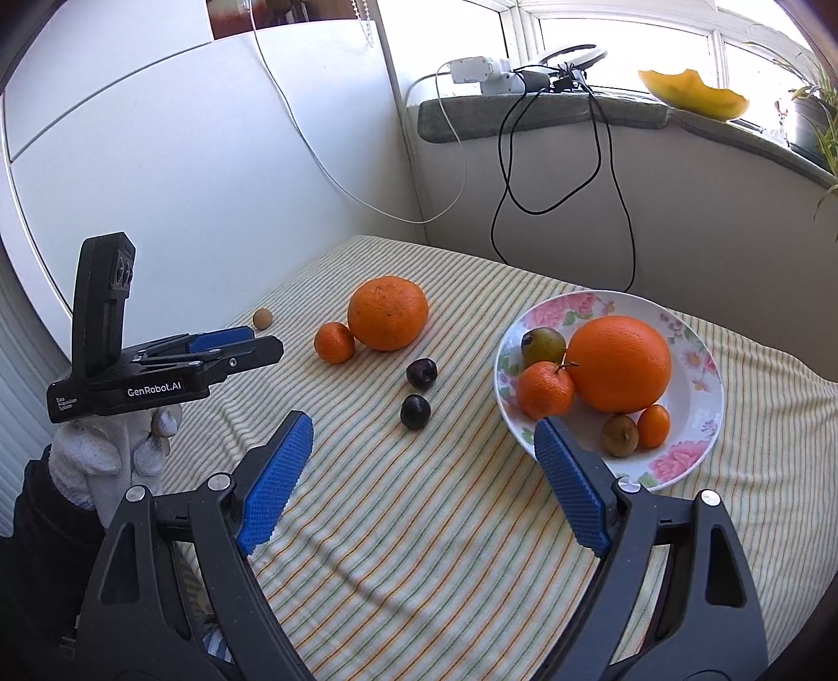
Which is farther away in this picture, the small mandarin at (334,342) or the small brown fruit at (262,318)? the small brown fruit
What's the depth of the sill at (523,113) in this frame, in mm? 363 millimetres
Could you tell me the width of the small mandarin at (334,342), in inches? 1.5 inches
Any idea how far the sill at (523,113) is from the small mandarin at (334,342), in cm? 39.6 centimetres
